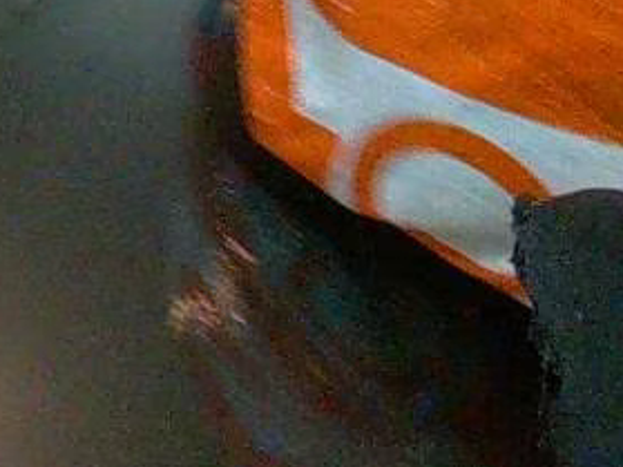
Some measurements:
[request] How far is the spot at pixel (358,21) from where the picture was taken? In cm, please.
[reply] About 19.6 cm.
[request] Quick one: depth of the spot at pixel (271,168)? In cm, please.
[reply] 24.9 cm, roughly.
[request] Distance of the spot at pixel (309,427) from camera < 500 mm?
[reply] Yes
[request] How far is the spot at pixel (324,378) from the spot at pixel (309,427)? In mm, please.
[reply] 13 mm or so.
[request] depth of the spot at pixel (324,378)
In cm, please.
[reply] I'd estimate 22.5 cm.
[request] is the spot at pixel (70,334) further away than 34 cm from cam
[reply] No
